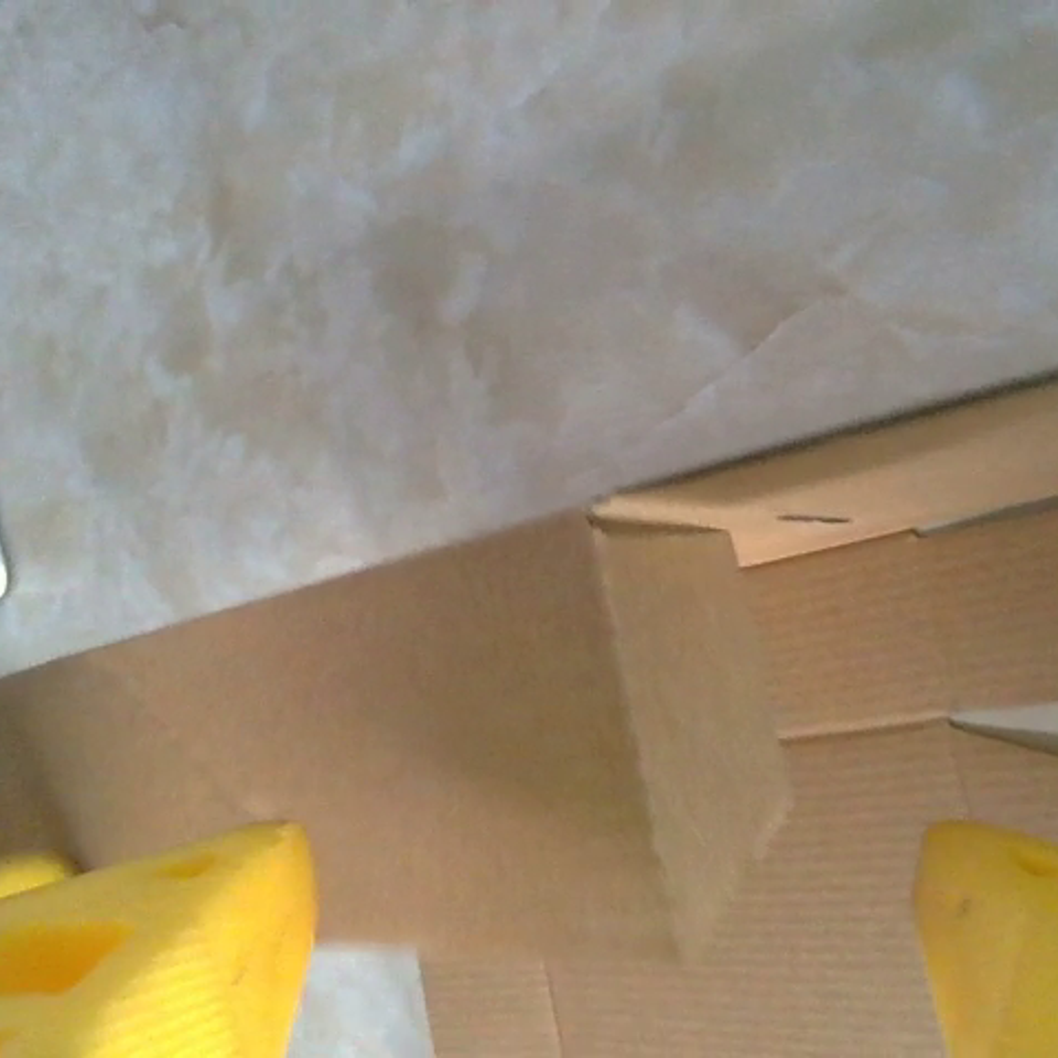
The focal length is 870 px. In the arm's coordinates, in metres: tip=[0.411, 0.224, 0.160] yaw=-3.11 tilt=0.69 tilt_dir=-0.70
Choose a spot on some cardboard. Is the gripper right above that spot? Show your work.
Cardboard: pixel (510, 728)
Spot straight below the gripper: (621, 862)
Offset right in the picture: about -0.015 m
Offset up in the picture: about 0.013 m
Picture right, in the arm's axes = (cos(yaw), sin(yaw)) = (cos(-3.11), sin(-3.11)) = (-1.000, -0.032)
Picture up, in the arm's axes = (-sin(yaw), cos(yaw)) = (0.032, -1.000)
Move = offset right * picture right + offset up * picture up = -0.015 * (-1.000, -0.032) + 0.013 * (0.032, -1.000) = (0.015, -0.013) m
Target = tip + move = (0.411, 0.224) + (0.015, -0.013) = (0.426, 0.211) m
Length of the move = sqrt(0.015^2 + (-0.013)^2) = 0.01985 m
Lined up (within 0.02 m)? 0.01985 < 0.02, so yes
